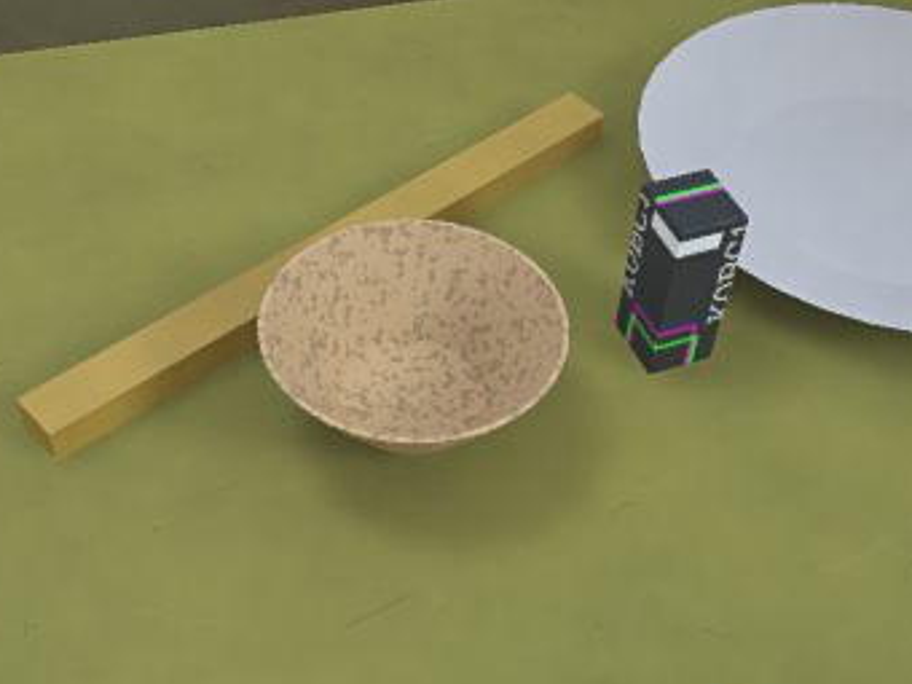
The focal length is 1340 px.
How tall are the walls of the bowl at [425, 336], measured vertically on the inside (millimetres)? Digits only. 34
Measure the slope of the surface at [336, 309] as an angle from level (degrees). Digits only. 55
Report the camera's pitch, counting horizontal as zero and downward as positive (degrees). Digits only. 46
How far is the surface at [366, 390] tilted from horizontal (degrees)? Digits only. 0
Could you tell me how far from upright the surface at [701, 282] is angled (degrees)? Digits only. 0
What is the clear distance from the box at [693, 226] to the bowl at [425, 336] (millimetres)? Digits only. 35
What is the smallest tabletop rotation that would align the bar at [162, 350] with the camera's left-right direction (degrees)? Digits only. 43
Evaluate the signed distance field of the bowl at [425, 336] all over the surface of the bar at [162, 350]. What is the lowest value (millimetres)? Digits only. 24
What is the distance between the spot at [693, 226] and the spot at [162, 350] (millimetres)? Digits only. 182
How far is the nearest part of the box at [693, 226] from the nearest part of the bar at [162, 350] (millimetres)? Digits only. 78
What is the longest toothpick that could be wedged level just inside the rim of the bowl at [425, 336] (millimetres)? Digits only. 96
